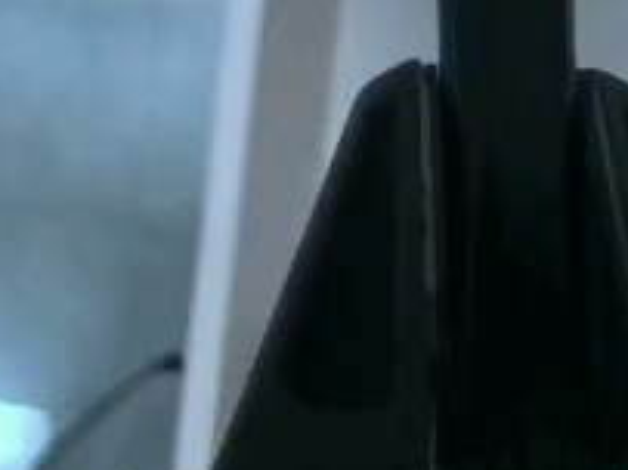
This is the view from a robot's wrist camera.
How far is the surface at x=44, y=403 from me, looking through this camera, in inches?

about 48.2 inches

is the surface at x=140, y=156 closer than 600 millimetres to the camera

nope

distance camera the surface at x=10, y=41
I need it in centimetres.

about 121.2 centimetres

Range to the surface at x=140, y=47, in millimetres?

about 1163 millimetres

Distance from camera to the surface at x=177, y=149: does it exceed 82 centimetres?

yep

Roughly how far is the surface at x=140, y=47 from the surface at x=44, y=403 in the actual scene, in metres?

about 0.422 metres

